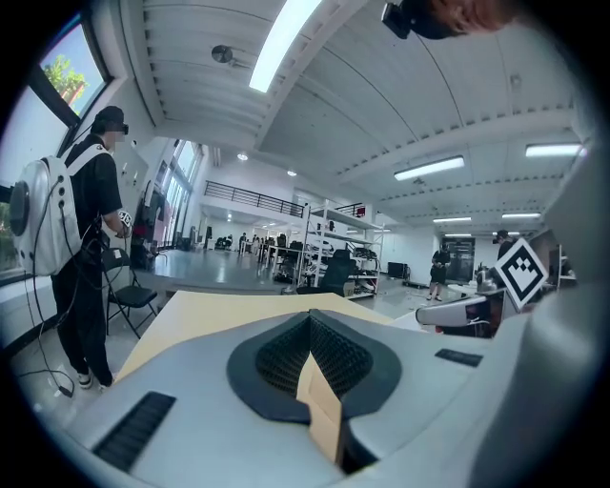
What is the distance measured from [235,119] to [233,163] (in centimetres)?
267.9

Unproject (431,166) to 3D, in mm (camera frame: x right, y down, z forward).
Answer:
(1837, -1151, 1598)

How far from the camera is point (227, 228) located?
4.50 metres

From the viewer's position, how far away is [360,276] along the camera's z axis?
2.93 metres

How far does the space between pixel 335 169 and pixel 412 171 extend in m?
1.54

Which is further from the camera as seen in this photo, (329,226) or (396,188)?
(396,188)

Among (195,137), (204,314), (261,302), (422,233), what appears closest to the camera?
(204,314)

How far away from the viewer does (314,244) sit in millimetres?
2703

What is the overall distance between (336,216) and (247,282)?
2.17 m

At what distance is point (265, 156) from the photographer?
231.1 centimetres

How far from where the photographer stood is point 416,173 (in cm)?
188.4

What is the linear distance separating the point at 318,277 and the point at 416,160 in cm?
274.1

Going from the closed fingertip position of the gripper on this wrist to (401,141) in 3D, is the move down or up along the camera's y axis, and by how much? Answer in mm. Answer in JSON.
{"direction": "up", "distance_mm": 1610}

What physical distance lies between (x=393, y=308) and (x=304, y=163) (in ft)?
11.82

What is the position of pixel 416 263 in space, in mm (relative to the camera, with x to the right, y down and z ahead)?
(4328, 790, 4887)

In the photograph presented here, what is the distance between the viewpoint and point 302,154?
8.265 feet

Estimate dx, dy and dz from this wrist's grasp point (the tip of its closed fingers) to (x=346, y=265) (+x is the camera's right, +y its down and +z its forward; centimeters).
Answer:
(55.1, 26.1, 190.5)

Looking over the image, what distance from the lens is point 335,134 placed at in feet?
6.19

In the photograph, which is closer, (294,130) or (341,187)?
(294,130)

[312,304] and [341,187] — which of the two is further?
[341,187]

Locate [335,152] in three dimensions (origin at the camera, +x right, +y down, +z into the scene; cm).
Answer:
(49.6, -164.0, 233.2)

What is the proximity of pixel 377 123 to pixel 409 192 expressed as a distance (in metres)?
2.35

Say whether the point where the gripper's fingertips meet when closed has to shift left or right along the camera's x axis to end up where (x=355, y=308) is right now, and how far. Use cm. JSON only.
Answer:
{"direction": "right", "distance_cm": 27.8}

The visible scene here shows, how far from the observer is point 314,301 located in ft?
2.74

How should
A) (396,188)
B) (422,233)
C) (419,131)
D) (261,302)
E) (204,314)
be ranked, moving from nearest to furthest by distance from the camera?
(204,314)
(261,302)
(419,131)
(396,188)
(422,233)

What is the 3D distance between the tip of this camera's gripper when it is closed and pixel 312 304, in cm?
72.9

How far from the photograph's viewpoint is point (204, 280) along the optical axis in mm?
2040
